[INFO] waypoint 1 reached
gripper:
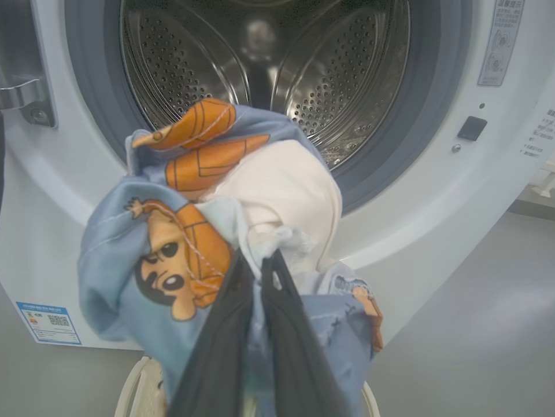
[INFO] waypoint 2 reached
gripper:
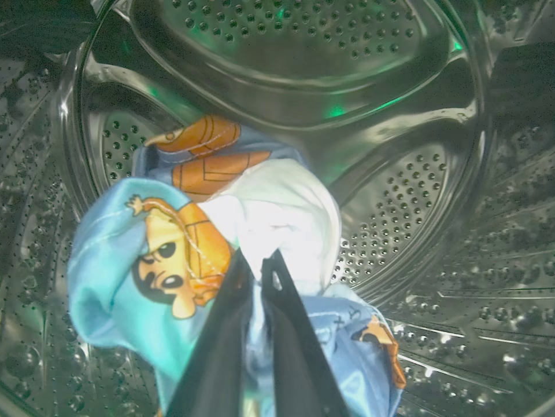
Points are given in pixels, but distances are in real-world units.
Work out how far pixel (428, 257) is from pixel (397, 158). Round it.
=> 0.14 metres.
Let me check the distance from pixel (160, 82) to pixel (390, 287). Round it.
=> 0.40 metres.
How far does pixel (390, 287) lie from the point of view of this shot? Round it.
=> 0.40 metres.
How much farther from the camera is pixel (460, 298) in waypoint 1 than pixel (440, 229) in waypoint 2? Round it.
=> 0.42 metres.
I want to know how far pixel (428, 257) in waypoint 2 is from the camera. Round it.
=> 0.38 metres.
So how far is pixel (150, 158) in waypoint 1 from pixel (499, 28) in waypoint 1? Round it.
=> 0.30 metres.
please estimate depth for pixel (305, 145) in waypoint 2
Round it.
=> 0.35 metres.
